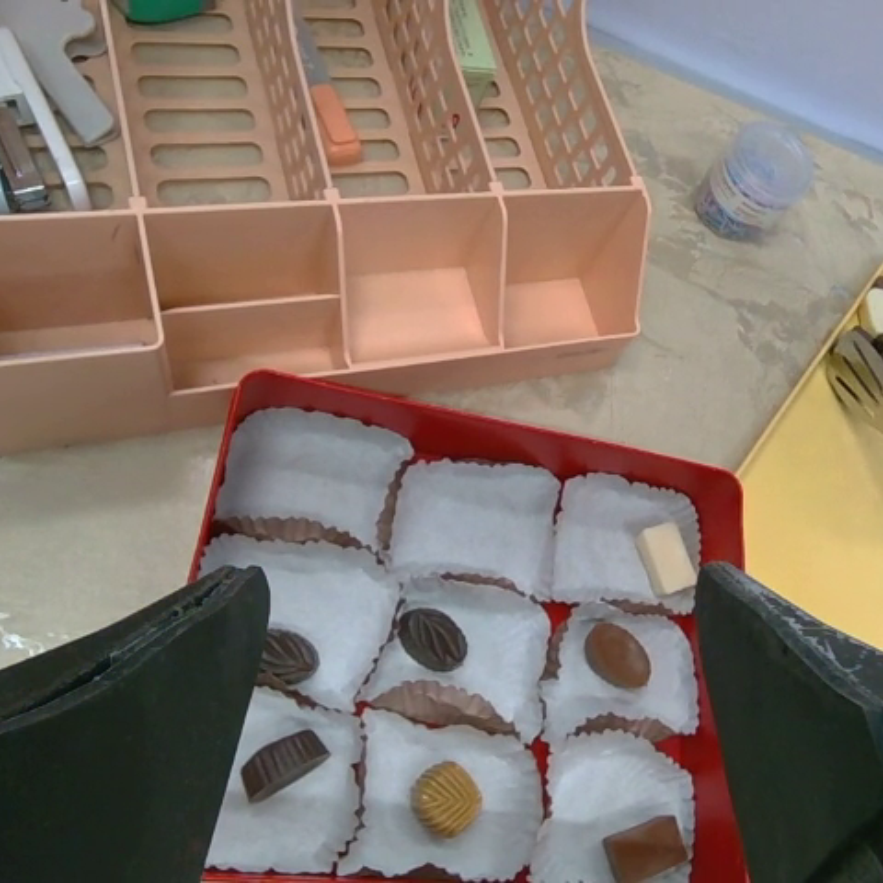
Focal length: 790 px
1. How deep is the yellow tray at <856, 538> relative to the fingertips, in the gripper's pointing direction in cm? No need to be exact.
The yellow tray is 20 cm ahead.
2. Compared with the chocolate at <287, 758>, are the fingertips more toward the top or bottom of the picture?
The fingertips are closer to the top edge than the chocolate at <287, 758>.
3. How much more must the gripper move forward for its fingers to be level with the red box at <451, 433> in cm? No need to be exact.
The red box: 18 cm.
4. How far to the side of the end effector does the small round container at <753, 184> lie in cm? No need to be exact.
My estimate is 16 cm right.
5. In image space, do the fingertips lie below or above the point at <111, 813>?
The fingertips appear above the point at <111, 813> in the picture.
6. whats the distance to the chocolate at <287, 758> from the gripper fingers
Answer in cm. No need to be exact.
23 cm away.
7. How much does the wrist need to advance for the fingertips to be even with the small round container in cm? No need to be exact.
About 38 cm.
